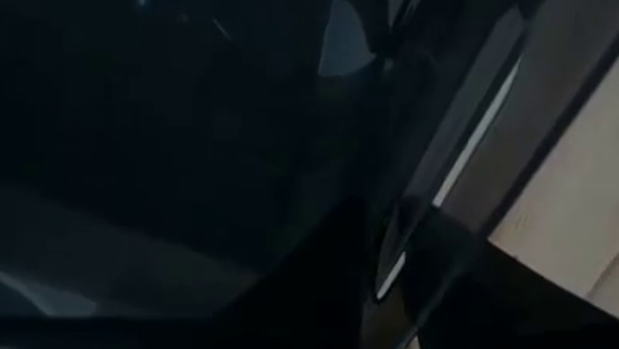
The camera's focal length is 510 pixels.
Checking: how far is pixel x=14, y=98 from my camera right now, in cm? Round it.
~20 cm

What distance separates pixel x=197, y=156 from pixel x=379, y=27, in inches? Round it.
~3 in

